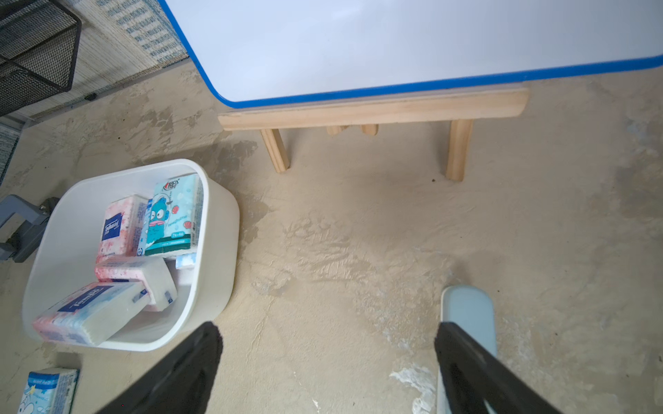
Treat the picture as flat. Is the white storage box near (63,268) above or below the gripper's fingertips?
Above
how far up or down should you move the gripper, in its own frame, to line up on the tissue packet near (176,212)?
2.1 cm down
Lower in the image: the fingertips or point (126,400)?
Point (126,400)
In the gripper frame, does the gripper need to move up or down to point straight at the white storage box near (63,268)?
Down
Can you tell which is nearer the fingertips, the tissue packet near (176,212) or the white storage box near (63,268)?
The tissue packet
